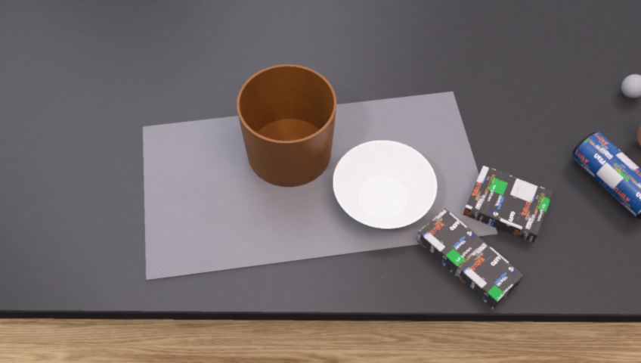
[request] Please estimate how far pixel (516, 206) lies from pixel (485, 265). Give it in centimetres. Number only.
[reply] 10.8
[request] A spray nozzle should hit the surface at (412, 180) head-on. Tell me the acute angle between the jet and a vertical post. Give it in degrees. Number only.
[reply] 48
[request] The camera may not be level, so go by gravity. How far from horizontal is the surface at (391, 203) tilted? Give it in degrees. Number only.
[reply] 0
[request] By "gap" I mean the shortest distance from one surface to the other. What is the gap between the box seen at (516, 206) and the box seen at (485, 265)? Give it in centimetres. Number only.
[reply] 2.5
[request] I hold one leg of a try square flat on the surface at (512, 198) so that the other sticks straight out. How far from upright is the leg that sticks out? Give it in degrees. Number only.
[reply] 0
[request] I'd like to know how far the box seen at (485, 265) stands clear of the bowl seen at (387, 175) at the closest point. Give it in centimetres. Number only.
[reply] 1.5
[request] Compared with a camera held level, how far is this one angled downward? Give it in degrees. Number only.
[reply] 58
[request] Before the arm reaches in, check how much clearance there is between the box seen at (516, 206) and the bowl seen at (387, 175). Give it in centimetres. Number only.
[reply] 4.8
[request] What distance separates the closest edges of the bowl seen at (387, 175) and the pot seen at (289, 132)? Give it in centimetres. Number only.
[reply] 2.1
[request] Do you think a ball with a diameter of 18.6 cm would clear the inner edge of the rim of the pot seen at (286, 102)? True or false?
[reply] False
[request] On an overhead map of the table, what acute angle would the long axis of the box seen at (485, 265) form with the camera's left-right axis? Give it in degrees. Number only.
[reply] 47
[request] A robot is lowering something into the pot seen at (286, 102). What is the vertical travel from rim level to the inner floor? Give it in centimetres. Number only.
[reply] 11.6
